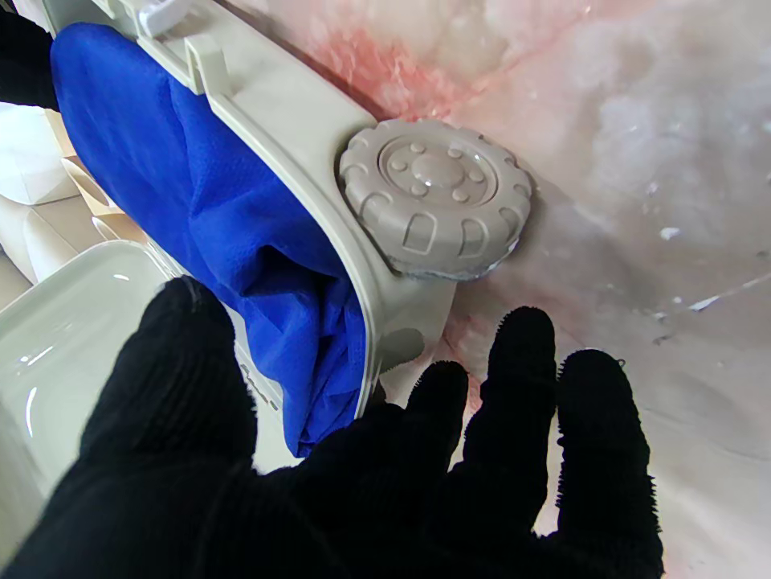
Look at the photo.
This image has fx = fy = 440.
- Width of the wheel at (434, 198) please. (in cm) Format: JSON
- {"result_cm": 5.2}
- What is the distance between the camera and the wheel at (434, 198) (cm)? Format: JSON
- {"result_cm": 11.8}
